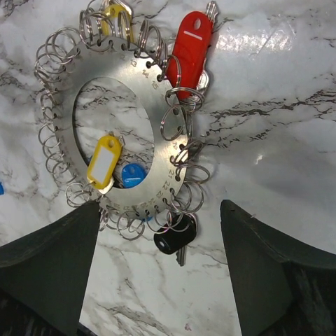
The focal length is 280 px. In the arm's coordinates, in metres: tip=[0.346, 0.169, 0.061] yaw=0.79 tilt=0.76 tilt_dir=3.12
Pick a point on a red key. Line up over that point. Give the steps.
Red key: pixel (189, 49)
Going straight down, the gripper lands at: (199, 178)
Offset right in the picture: about -0.005 m
Offset up in the picture: about 0.080 m
Picture right, in the arm's axes = (cos(yaw), sin(yaw)) = (cos(0.79), sin(0.79)) = (0.704, 0.710)
Picture up, in the arm's axes = (-sin(yaw), cos(yaw)) = (-0.710, 0.704)
Move = offset right * picture right + offset up * picture up = -0.005 * (0.704, 0.710) + 0.080 * (-0.710, 0.704) = (-0.060, 0.053) m
Goal = tip + move = (0.346, 0.169) + (-0.060, 0.053) = (0.286, 0.222) m
Distance to move = sqrt((-0.060)^2 + 0.053^2) = 0.080 m
Lined up to begin with (within 0.02 m)? 0.080 >= 0.02, so no
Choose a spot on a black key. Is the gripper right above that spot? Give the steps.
Black key: pixel (173, 242)
Going straight down, the gripper lands at: (199, 178)
Offset right in the picture: about -0.016 m
Offset up in the picture: about -0.052 m
Picture right, in the arm's axes = (cos(yaw), sin(yaw)) = (cos(0.79), sin(0.79)) = (0.704, 0.710)
Picture up, in the arm's axes = (-sin(yaw), cos(yaw)) = (-0.710, 0.704)
Move = offset right * picture right + offset up * picture up = -0.016 * (0.704, 0.710) + (-0.052) * (-0.710, 0.704) = (0.026, -0.048) m
Goal = tip + move = (0.346, 0.169) + (0.026, -0.048) = (0.372, 0.121) m
Distance to move = sqrt(0.026^2 + (-0.048)^2) = 0.055 m
Lined up (within 0.02 m)? 0.055 >= 0.02, so no
